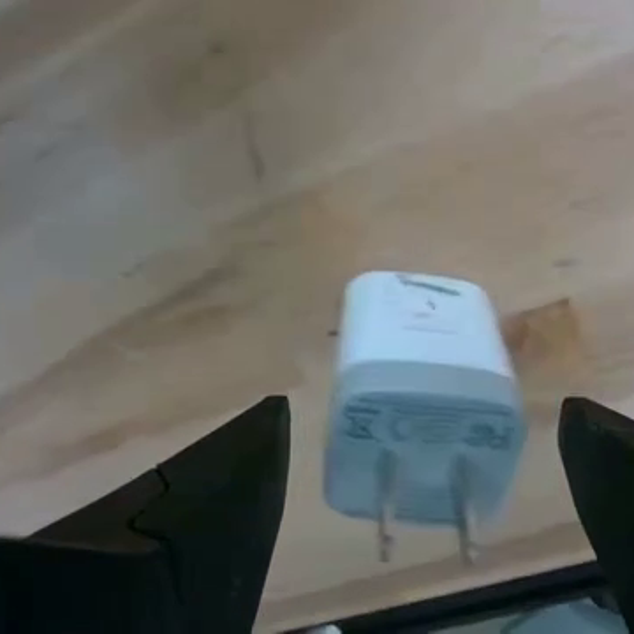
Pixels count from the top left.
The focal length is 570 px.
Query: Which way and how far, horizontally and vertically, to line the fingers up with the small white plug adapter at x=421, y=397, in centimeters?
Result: left: 0.3 cm, then up: 1.4 cm
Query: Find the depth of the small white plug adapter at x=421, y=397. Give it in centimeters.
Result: 9.0 cm
